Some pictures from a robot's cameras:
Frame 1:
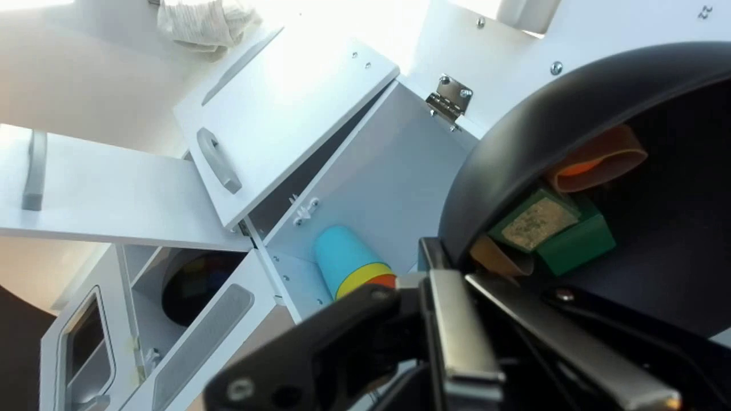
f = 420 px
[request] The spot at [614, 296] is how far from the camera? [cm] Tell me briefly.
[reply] Looks like 20.9 cm.
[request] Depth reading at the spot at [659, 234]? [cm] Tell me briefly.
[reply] Close to 20.1 cm.
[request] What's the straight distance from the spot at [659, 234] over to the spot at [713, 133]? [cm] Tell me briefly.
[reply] That's roughly 5.3 cm.
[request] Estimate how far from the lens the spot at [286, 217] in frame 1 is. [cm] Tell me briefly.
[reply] 48.0 cm.
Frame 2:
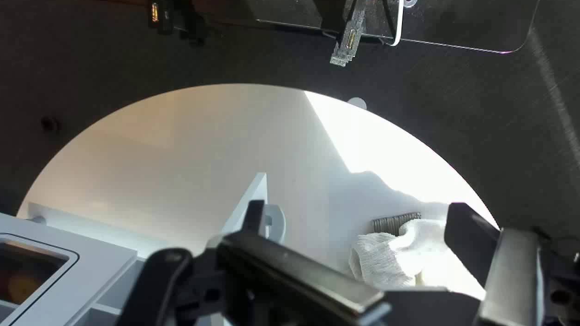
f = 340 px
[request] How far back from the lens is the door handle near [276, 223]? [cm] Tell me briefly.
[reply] It's about 31.2 cm away.
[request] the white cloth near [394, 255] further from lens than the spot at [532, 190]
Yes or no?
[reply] no
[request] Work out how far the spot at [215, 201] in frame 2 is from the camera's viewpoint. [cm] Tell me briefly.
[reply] The camera is 58.4 cm from the spot at [215, 201] in frame 2.
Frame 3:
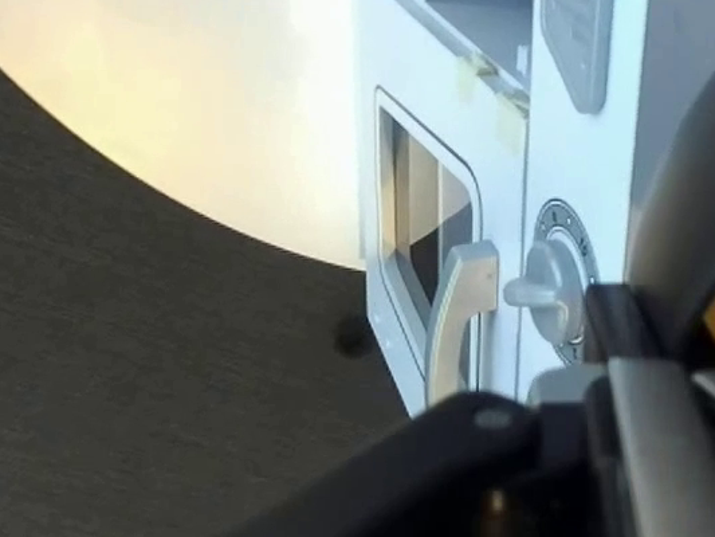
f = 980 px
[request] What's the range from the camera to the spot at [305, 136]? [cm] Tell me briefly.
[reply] Looks like 70.9 cm.
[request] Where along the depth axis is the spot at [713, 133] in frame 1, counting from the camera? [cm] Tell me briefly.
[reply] Roughly 17.2 cm.
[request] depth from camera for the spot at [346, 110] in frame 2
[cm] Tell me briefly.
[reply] The spot at [346, 110] in frame 2 sits about 52.0 cm away.
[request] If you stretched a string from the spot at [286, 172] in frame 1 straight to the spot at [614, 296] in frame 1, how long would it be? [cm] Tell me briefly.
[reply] Somewhere around 32.5 cm.
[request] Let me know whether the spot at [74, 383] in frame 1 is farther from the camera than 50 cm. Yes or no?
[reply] yes
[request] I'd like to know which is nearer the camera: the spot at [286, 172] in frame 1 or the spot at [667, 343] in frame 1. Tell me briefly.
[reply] That's the spot at [667, 343] in frame 1.
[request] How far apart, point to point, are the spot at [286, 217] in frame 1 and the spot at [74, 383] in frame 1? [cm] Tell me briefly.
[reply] Around 48.5 cm, point to point.
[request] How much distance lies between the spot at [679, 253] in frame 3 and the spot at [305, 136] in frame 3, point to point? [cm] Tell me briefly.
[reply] It comes to 58.3 cm.
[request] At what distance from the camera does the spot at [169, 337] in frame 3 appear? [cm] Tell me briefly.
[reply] Approximately 162.7 cm.
